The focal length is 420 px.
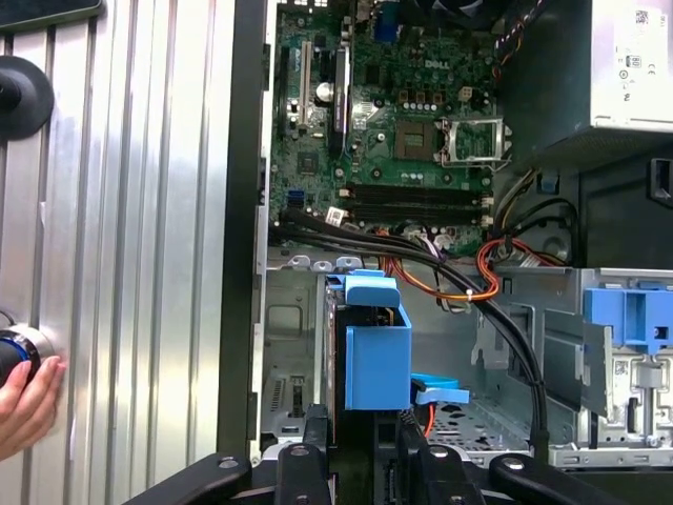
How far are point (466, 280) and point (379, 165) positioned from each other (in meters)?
0.151

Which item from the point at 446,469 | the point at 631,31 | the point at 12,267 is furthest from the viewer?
the point at 12,267

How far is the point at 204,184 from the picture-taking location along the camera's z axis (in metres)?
0.430

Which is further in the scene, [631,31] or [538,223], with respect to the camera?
[538,223]

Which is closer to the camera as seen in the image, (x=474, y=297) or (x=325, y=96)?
(x=474, y=297)

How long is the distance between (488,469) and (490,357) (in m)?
0.311

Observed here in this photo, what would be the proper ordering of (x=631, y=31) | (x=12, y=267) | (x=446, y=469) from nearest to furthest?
1. (x=446, y=469)
2. (x=631, y=31)
3. (x=12, y=267)

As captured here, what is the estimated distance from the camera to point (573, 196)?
46.0cm

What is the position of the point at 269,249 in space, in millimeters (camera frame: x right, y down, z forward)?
(-68, -7, 425)

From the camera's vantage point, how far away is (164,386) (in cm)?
42.4

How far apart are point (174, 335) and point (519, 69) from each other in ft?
1.429

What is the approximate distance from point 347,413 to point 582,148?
1.113 ft

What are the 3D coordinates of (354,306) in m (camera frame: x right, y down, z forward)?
(0.006, 0.016, 0.133)

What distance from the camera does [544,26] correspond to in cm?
36.6

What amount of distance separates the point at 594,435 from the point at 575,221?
0.241 meters

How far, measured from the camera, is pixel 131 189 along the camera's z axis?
42.5 centimetres

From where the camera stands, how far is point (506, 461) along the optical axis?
0.346 ft

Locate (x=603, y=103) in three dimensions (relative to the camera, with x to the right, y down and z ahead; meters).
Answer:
(0.197, -0.113, 0.304)

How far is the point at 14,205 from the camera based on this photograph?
0.414 meters

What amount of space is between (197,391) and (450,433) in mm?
252

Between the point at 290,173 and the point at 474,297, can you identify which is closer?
the point at 474,297

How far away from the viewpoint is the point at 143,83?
16.89 inches

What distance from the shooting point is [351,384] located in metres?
0.124
